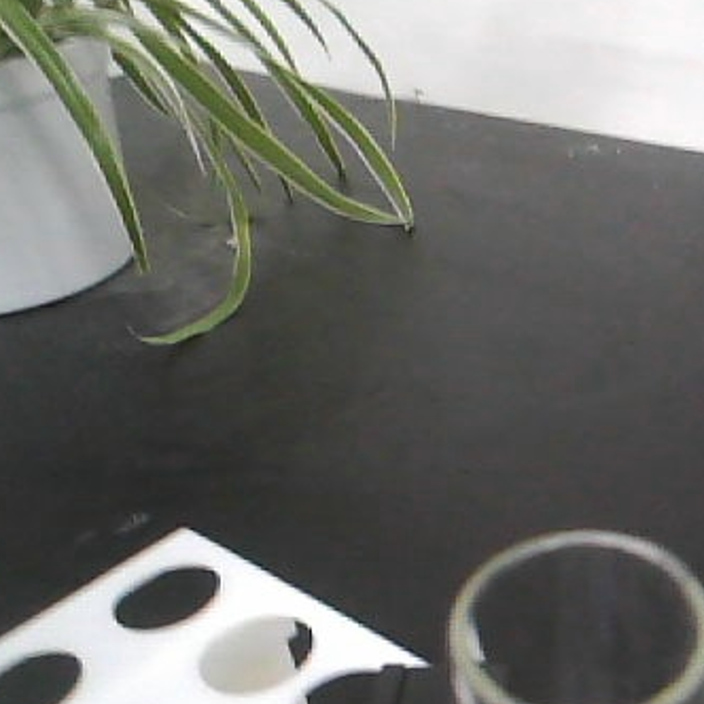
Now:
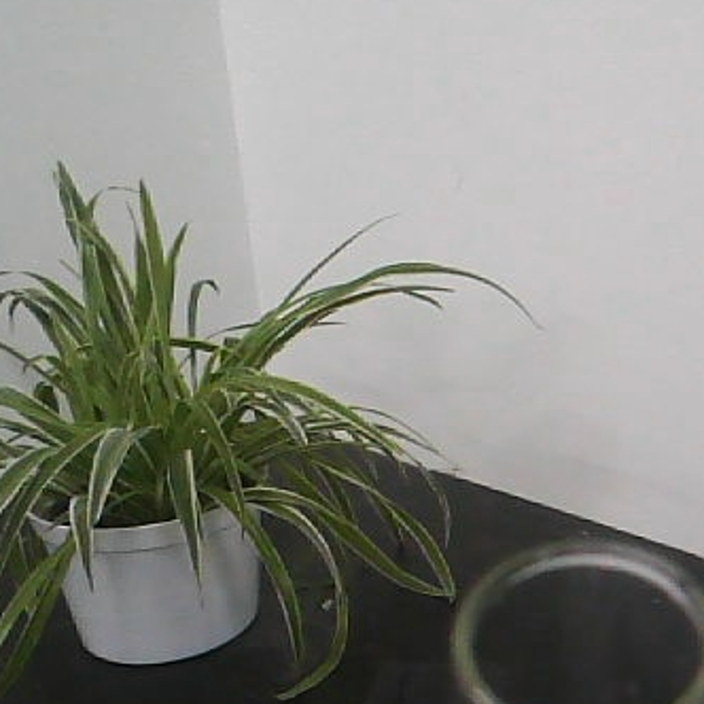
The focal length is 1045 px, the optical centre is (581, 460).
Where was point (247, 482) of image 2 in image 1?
[61, 21]
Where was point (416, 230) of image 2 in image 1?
out of view
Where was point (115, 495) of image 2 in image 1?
out of view
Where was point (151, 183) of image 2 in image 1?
out of view
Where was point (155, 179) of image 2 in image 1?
out of view
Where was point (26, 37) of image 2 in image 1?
out of view
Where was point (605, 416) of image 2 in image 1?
out of view
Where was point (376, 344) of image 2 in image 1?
out of view
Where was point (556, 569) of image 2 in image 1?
on the gripper
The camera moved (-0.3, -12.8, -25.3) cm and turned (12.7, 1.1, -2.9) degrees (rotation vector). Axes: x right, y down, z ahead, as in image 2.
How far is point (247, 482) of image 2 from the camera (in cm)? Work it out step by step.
Match in image 1: (61, 21)
Lens distortion: small
Without the rotation = (61, 21) rotated by (-12.7, -1.1, 2.9) degrees = (87, 247)
Shift in y = 247 - 482 = -235 px
Pixels from centre = 247 - 460 = -213 px
Depth = (focal length × move down - pixels from centre × move ahead) / shift = (1045 × (-12.8) - (-213) × (-25.3)) / (-235) = (-13376 - 5388.9) / (-235) = -18764.9 / (-235) = 79.9 cm
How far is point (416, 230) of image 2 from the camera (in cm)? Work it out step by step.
Match in image 1: out of view, so can't triangulate
Estimated depth ≈ 110.7 cm
